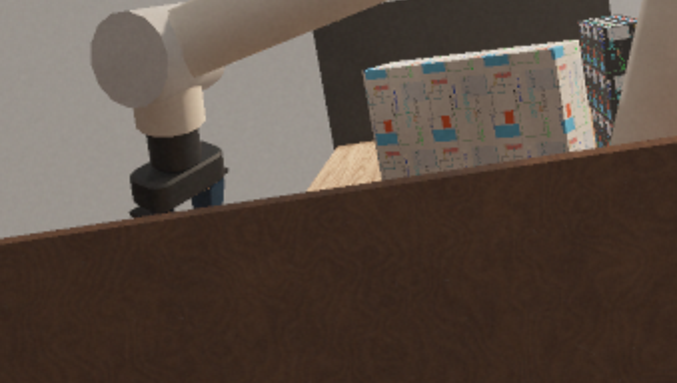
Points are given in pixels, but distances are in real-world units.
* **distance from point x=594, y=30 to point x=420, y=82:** 37.2cm
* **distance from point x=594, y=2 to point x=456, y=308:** 198.8cm
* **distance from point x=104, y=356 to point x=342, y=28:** 196.0cm
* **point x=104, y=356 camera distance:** 63.2cm
